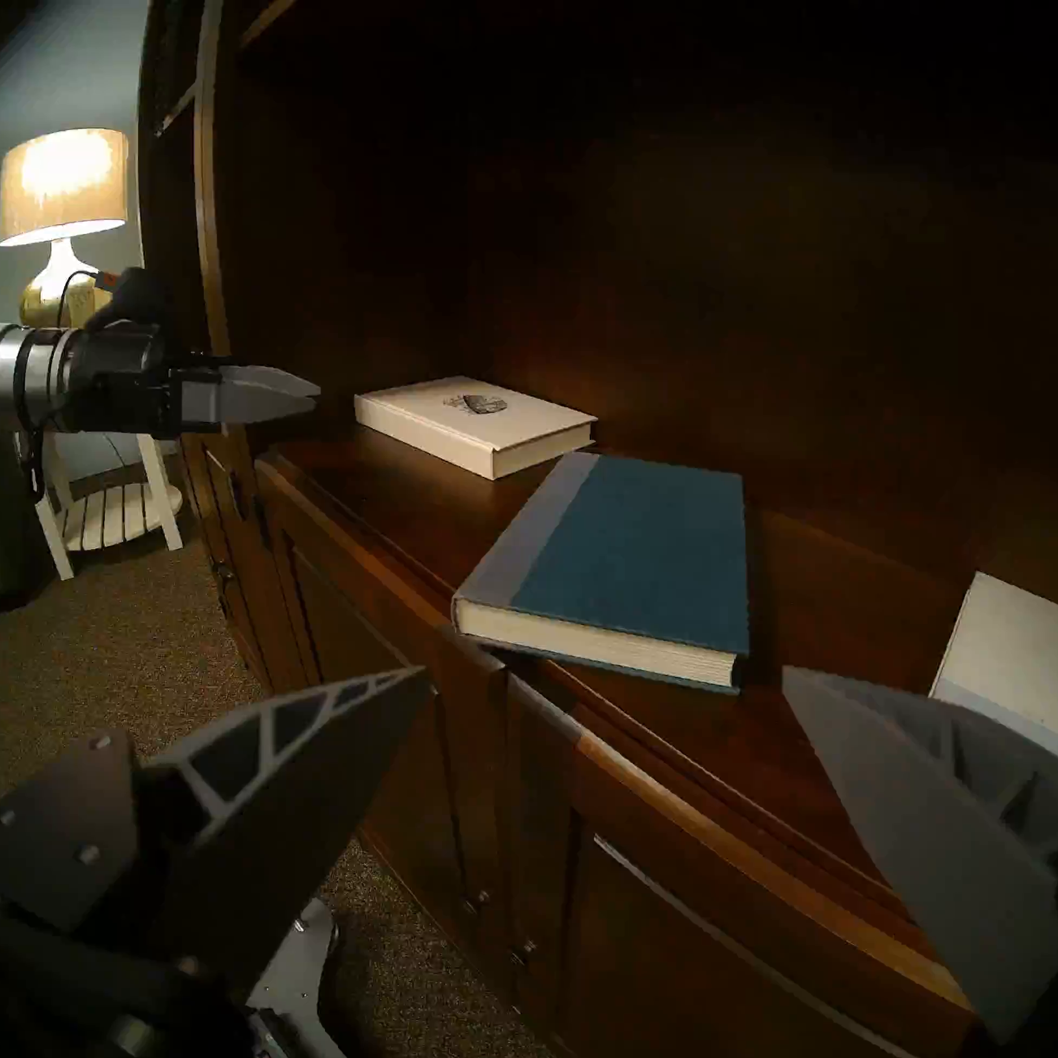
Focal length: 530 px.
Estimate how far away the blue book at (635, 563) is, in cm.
33.4
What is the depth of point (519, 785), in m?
0.322
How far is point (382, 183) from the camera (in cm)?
52.7
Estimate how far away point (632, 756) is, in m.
0.251
